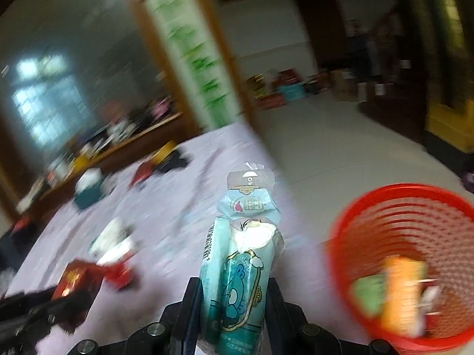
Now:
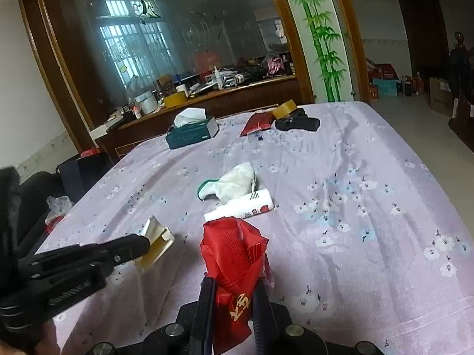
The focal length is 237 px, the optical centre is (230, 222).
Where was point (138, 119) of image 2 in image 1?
[54, 186]
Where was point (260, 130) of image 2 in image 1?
[143, 179]
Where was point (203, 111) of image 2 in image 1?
[98, 171]
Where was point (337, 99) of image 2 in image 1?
[222, 125]
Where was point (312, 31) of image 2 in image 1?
[190, 66]
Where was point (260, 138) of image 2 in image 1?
[142, 187]
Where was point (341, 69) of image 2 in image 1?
[223, 95]
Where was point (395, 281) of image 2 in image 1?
hidden
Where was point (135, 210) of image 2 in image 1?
[54, 275]
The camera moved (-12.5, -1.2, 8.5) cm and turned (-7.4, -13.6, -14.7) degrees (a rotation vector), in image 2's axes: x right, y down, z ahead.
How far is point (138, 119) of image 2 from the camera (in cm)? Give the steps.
In image 1: (54, 186)
Lens distortion: too large to triangulate
Depth ≈ 104.9 cm
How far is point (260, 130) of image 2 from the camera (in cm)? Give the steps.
In image 1: (143, 179)
Lens distortion: too large to triangulate
Depth ≈ 58.8 cm
